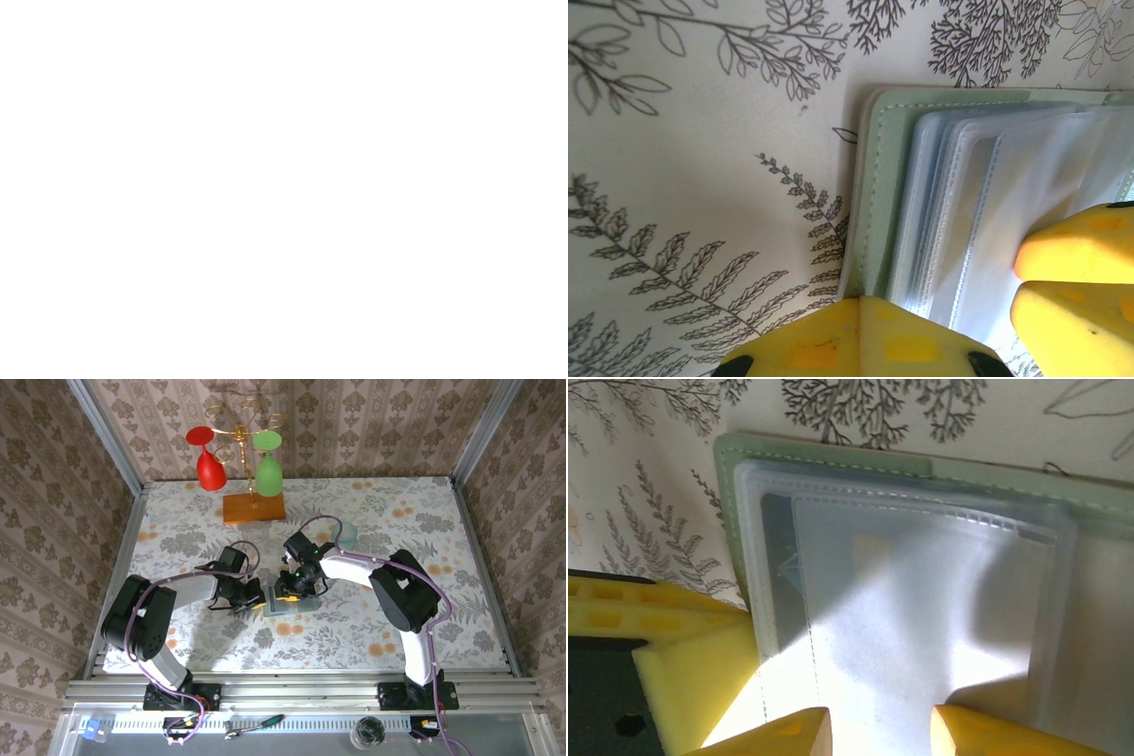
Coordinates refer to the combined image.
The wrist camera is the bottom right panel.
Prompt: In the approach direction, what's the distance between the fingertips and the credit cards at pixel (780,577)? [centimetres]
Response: 2.8 centimetres

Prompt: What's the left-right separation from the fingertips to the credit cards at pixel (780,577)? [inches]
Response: Left: 1.0 inches

